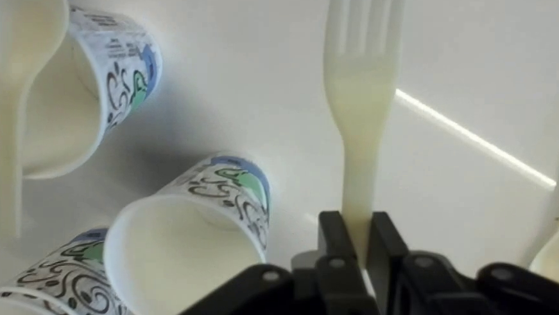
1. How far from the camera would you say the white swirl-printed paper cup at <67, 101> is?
Estimated at 30.6 centimeters.
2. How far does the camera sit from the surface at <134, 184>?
Depth: 35.8 centimeters.
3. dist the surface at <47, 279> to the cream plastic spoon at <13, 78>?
I'd say 12.5 centimeters.
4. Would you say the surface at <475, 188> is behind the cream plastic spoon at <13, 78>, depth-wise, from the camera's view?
Yes.
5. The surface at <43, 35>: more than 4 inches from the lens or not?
Yes.
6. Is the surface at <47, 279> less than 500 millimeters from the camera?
Yes.
